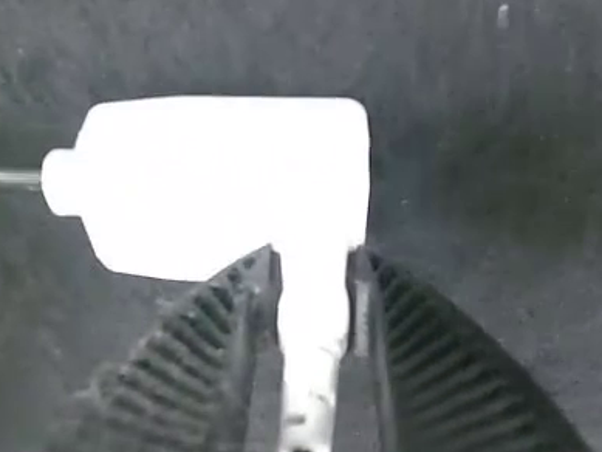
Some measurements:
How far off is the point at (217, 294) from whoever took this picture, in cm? 11.6 cm
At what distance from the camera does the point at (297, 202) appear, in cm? 12.1 cm
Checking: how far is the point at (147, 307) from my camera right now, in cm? 16.0 cm
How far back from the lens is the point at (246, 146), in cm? 12.0 cm
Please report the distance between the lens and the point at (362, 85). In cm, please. 11.8 cm
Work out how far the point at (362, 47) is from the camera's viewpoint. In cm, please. 11.4 cm
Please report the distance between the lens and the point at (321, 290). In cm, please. 12.3 cm
